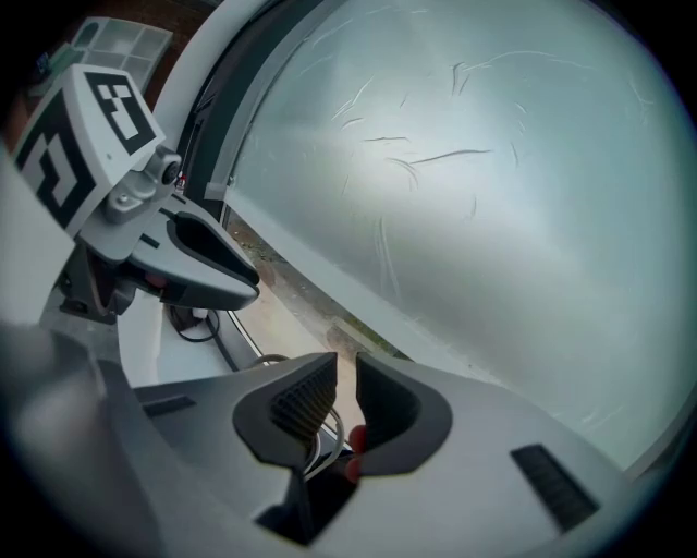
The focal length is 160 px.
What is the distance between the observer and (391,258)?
0.629 ft

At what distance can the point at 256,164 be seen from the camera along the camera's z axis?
0.311 metres

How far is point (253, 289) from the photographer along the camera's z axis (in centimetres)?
12.3

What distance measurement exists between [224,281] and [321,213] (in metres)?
0.170

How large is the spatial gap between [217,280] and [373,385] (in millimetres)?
120

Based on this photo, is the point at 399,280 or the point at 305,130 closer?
the point at 399,280

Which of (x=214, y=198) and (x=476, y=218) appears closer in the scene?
(x=476, y=218)

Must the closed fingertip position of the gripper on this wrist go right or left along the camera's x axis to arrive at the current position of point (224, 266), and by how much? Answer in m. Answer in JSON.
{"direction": "left", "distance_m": 0.104}

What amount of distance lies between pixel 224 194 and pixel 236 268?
441 millimetres

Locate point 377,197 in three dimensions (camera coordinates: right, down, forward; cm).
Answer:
(3.7, -9.4, 18.8)

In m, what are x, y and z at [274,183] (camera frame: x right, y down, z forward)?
(-0.141, -0.178, 0.282)

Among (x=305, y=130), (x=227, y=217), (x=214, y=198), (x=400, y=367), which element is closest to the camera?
(x=400, y=367)

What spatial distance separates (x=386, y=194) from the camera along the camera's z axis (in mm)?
182

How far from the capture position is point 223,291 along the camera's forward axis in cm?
9.8

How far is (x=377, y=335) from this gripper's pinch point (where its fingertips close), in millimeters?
124

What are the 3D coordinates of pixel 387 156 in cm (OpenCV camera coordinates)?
(4.9, -14.5, 17.2)

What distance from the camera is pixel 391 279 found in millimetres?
195

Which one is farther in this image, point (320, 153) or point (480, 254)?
point (320, 153)

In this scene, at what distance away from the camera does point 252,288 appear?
124 mm

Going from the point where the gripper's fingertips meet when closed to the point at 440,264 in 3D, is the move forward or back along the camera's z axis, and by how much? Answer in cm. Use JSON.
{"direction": "forward", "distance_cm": 5.8}

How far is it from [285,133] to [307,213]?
18.8cm

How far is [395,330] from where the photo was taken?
20.1cm

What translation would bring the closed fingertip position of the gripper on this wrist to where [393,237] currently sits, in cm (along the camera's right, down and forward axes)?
(6.1, -9.7, 8.0)

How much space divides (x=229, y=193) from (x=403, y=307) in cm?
53.0

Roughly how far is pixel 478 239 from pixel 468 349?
0.126m

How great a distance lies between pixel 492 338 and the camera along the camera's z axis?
0.143m

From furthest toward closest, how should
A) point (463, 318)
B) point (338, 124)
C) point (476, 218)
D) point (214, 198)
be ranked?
point (214, 198), point (338, 124), point (463, 318), point (476, 218)
